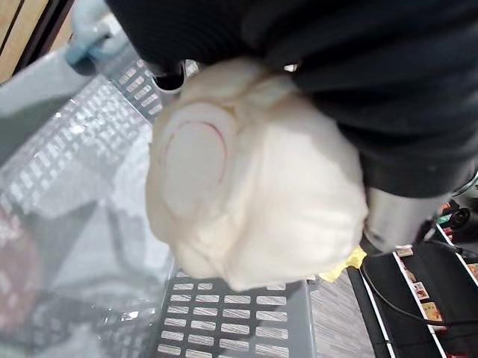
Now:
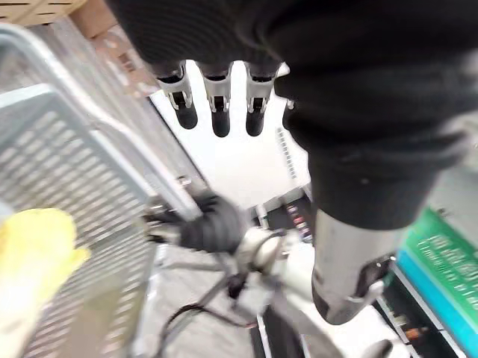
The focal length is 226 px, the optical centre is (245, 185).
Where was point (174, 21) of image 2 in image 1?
on the gripper
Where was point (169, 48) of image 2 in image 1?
on the gripper
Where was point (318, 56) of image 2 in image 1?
on the gripper
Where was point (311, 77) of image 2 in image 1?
on the gripper
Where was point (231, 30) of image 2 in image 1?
on the gripper
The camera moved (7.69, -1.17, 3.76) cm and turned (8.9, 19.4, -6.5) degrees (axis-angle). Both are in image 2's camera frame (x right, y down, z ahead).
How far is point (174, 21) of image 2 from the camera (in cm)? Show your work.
Same point in image 1: it moves with the camera, so can't triangulate
Estimated depth ≈ 6.2 cm
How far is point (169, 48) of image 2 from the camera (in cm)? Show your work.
Same point in image 1: it moves with the camera, so can't triangulate
Estimated depth ≈ 7.3 cm
